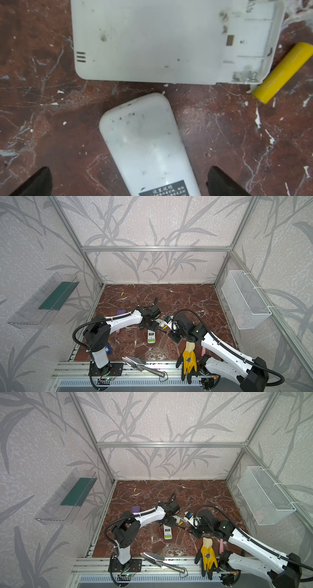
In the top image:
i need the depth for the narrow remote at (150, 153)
The camera is 12.2 cm from the narrow remote at (150, 153).
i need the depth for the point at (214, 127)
The camera is 14.1 cm from the point at (214, 127).
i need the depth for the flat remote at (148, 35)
The camera is 9.4 cm from the flat remote at (148, 35).
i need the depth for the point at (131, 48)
The camera is 9.5 cm from the point at (131, 48).
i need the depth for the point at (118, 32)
The camera is 9.1 cm from the point at (118, 32).
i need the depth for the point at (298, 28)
The camera is 12.3 cm from the point at (298, 28).
